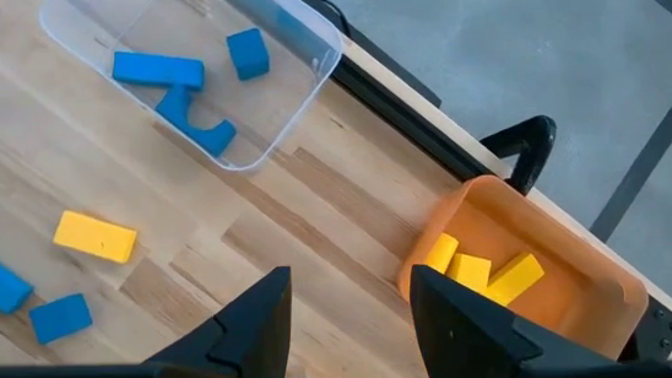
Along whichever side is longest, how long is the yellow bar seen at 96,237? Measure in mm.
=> 64
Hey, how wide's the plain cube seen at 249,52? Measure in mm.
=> 32
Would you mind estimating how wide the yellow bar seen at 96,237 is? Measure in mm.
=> 29
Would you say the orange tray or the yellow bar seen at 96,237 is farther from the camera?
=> orange tray
